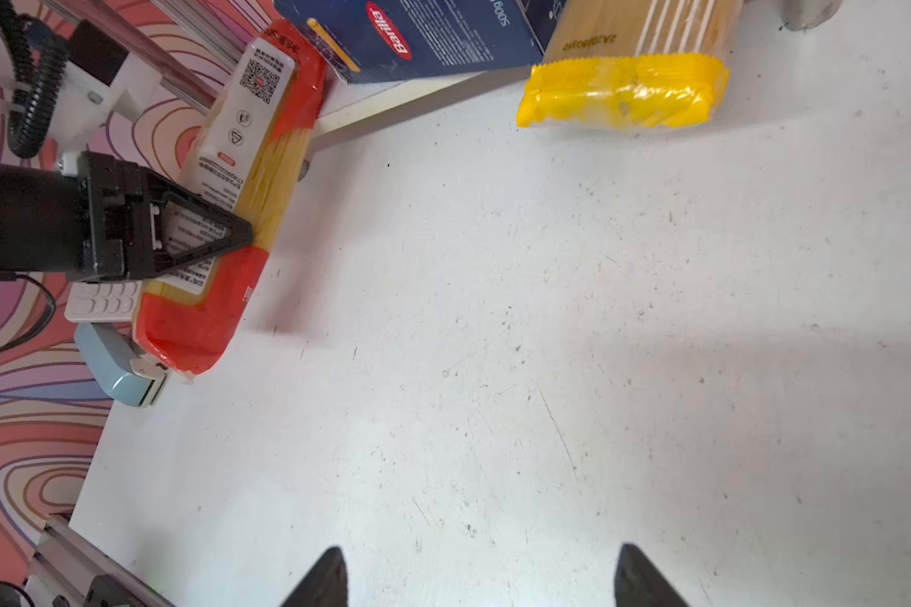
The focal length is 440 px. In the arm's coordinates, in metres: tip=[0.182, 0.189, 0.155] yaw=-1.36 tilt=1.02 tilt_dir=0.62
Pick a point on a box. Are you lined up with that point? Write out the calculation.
Box: pixel (404, 5)
Spot straight below the gripper: (634, 549)
Error right in the picture ≈ -0.058 m
Error up in the picture ≈ 0.264 m
Picture right, in the arm's axes = (cos(yaw), sin(yaw)) = (cos(-1.36), sin(-1.36)) = (0.209, -0.978)
Picture up, in the arm's axes = (-sin(yaw), cos(yaw)) = (0.978, 0.209)
Move = error right × picture right + error up × picture up = -0.058 × (0.209, -0.978) + 0.264 × (0.978, 0.209) = (0.246, 0.112) m
Goal = tip + move = (0.182, 0.189) + (0.246, 0.112) = (0.428, 0.301) m
Distance to move = √(0.246² + 0.112²) = 0.270 m
Lined up (within 0.02 m)? 0.270 ≥ 0.02, so no
